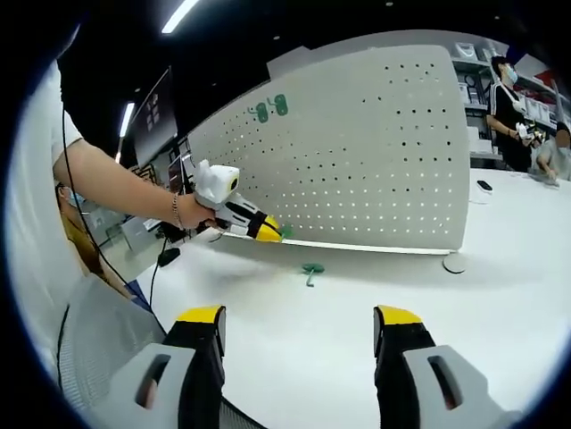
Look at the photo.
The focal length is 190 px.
Operator: Camera-to-spot at (299, 357) range in cm?
Robot: 19.4 centimeters.
Operator: distance from camera to the spot at (367, 274) in cm?
Robot: 30.5 centimeters.
Operator: How far off is the spot at (356, 311) from whoever took this picture in cm?
Robot: 24.1 centimeters.
